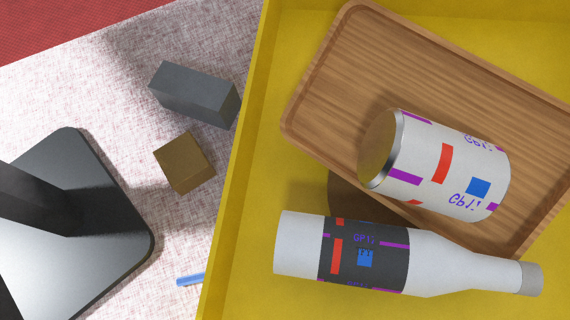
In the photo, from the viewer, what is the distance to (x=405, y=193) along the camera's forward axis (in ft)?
1.076

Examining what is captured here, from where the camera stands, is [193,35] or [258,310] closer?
[258,310]

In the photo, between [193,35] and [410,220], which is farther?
[193,35]

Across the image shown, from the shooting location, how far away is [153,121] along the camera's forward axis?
0.521 meters

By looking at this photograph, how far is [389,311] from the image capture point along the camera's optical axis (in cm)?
40.9

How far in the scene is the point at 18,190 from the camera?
1.247ft

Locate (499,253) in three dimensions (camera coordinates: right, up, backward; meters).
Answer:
(0.211, -0.093, -0.395)

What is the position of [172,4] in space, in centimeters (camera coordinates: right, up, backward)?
(-16.7, 23.0, -59.1)

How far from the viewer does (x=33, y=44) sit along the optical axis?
1.774 m

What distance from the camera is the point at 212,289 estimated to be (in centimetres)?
37.9

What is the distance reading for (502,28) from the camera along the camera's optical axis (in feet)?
1.695

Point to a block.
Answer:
(196, 94)

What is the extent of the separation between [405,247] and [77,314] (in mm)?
352

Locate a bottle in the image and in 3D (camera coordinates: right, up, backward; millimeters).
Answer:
(392, 258), at (92, -84, -341)

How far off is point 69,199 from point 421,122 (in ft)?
1.337

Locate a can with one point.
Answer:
(432, 166)

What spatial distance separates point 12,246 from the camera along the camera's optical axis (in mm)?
467

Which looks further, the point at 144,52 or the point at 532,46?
the point at 144,52

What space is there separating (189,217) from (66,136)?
0.200 m

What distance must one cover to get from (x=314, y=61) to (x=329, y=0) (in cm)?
17.0
